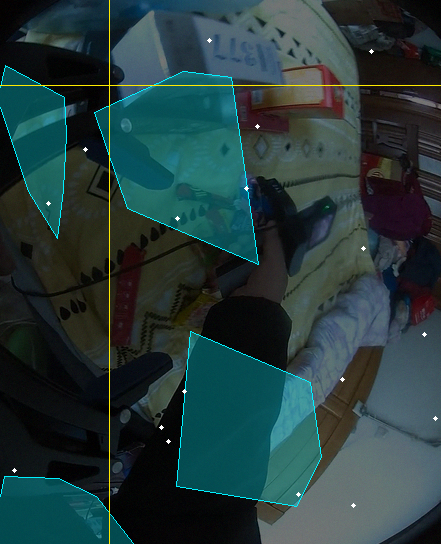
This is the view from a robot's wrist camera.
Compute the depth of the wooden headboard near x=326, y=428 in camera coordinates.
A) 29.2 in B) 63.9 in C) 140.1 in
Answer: A
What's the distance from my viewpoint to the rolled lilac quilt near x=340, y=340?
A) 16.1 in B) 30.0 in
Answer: B
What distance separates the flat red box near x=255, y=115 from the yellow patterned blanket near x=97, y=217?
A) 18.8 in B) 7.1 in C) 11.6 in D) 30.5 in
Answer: C
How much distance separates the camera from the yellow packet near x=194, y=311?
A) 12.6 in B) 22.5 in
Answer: A
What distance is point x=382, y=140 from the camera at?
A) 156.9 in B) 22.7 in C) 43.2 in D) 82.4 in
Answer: C
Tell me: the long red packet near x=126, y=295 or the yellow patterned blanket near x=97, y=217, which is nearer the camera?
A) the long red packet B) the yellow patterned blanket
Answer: B
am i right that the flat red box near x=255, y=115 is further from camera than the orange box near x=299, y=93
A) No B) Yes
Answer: B
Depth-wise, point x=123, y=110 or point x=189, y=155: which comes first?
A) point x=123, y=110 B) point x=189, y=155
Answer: A
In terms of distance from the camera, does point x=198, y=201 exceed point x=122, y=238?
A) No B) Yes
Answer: B
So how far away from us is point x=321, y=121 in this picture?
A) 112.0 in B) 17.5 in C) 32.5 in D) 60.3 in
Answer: B
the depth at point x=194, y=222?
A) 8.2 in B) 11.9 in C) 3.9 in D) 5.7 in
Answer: B
